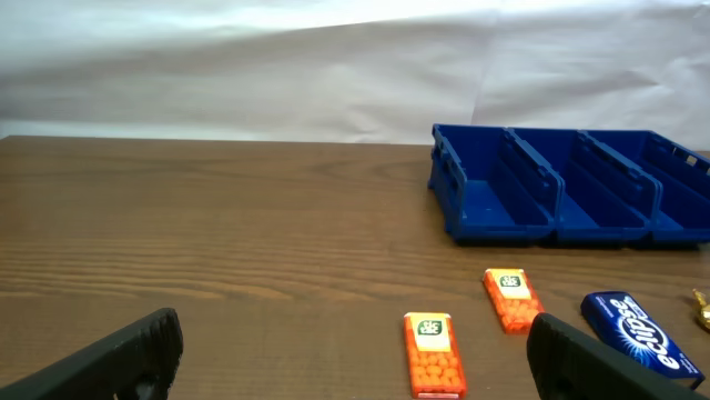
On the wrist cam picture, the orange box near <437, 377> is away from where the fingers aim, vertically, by 14.9 cm down.
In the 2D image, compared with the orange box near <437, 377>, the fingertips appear higher.
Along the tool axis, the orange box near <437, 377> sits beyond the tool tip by 10.3 cm.
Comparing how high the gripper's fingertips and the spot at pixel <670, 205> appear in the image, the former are lower.
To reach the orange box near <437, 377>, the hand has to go right.
